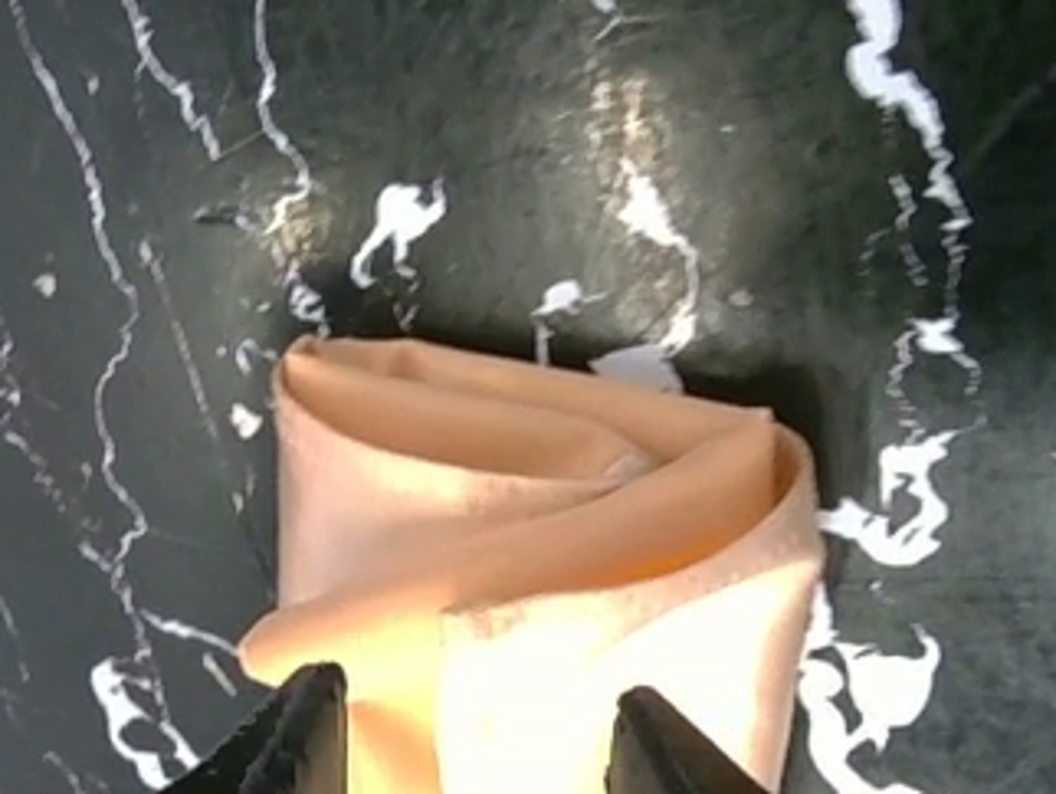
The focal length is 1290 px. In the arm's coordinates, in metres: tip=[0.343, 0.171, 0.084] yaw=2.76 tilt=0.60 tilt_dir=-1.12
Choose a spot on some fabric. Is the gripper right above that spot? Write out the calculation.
Fabric: pixel (519, 543)
Going straight down, the gripper lands at: (597, 558)
Error right in the image: about -0.011 m
Error up in the image: about 0.000 m
Image right, in the arm's axes = (cos(yaw), sin(yaw)) = (cos(2.76), sin(2.76)) = (-0.928, 0.372)
Image up, in the arm's axes = (-sin(yaw), cos(yaw)) = (-0.372, -0.928)
Move = error right * image right + error up * image up = -0.011 * (-0.928, 0.372) + 0.000 * (-0.372, -0.928) = (0.010, -0.004) m
Target = tip + move = (0.343, 0.171) + (0.010, -0.004) = (0.353, 0.167) m
Distance to move = sqrt(0.010^2 + (-0.004)^2) = 0.011 m
Lined up (within 0.02 m)? 0.011 < 0.02, so yes
